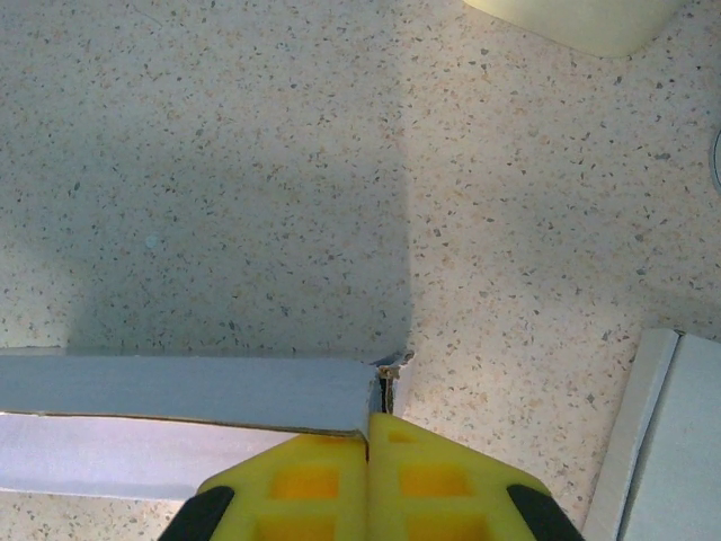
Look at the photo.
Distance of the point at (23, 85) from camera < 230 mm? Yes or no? No
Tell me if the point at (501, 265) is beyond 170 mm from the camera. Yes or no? Yes
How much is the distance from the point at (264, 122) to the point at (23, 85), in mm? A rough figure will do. 172 mm
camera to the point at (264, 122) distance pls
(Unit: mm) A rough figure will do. 258 mm
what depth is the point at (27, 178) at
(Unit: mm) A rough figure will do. 278 mm
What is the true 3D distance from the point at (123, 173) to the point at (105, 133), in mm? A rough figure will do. 30 mm
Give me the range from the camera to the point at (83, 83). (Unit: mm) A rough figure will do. 281 mm
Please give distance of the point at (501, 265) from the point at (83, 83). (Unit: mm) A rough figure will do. 283 mm
